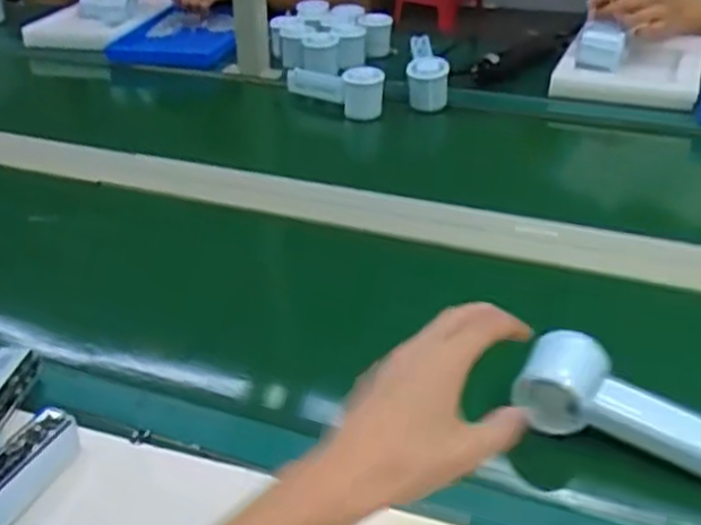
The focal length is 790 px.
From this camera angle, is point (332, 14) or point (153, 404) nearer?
point (153, 404)

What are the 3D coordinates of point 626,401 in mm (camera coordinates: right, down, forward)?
(193, 97, 561)

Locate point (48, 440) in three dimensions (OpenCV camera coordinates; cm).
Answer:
(-20.6, 12.1, 53.1)

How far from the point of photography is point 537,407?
1.883ft

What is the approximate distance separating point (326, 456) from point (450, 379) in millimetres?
80

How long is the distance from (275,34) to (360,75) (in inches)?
7.97

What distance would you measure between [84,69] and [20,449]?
1015 millimetres

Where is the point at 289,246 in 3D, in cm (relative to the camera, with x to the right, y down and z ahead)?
(-9.9, -2.7, 127.8)

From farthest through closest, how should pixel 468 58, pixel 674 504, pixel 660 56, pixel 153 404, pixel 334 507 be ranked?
pixel 468 58
pixel 660 56
pixel 153 404
pixel 674 504
pixel 334 507

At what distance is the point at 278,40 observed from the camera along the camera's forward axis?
3.876 feet

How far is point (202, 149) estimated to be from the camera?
5.164 feet

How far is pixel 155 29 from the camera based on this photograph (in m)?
1.336

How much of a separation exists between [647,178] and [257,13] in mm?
814

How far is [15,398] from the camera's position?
0.586m

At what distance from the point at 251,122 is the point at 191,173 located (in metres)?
0.236

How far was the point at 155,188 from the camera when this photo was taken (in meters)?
0.998

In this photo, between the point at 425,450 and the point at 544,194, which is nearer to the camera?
the point at 425,450

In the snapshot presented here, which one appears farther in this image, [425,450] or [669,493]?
[669,493]

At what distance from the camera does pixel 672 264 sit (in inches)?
33.39

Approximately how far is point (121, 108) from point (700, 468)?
1282 mm

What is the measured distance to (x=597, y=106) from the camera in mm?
1081

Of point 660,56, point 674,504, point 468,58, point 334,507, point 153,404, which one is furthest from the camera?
point 468,58

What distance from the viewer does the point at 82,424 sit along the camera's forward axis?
0.550 m
